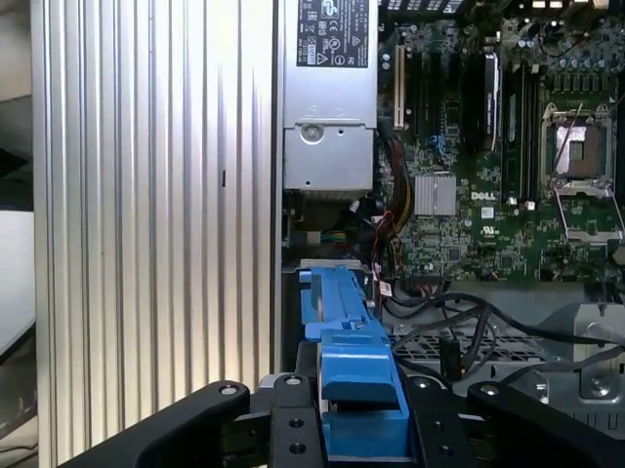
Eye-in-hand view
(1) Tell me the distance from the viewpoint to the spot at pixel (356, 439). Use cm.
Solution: 9.9 cm
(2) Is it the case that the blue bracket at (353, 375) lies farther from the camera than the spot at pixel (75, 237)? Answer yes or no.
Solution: no
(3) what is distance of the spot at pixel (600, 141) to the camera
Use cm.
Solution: 42.2 cm
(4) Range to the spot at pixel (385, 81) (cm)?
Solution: 42.3 cm
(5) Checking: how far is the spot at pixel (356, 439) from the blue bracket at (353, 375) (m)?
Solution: 0.016 m
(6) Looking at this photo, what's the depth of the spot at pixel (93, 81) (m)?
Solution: 0.461 m
